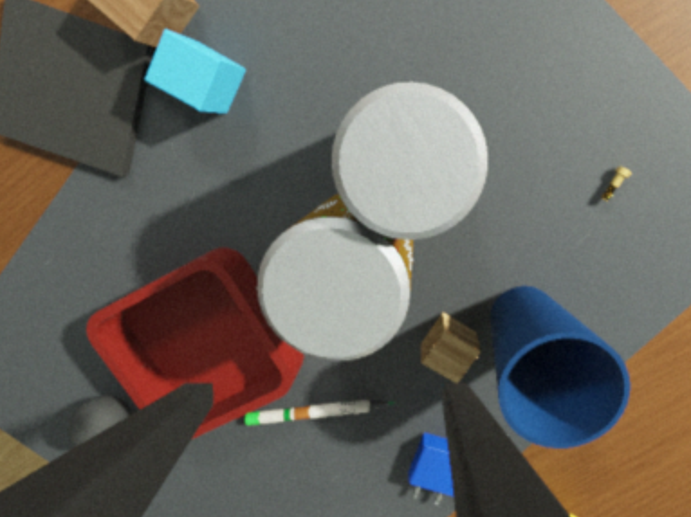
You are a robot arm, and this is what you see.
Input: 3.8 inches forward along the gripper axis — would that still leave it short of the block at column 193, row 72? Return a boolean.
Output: true
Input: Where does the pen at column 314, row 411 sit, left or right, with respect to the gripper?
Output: left
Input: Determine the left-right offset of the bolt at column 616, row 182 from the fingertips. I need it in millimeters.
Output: 164 millimeters to the right
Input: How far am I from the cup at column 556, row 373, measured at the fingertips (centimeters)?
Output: 21.1 centimeters
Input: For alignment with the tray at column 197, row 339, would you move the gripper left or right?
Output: left
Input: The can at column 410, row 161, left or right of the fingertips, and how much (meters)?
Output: 0.024 meters to the right
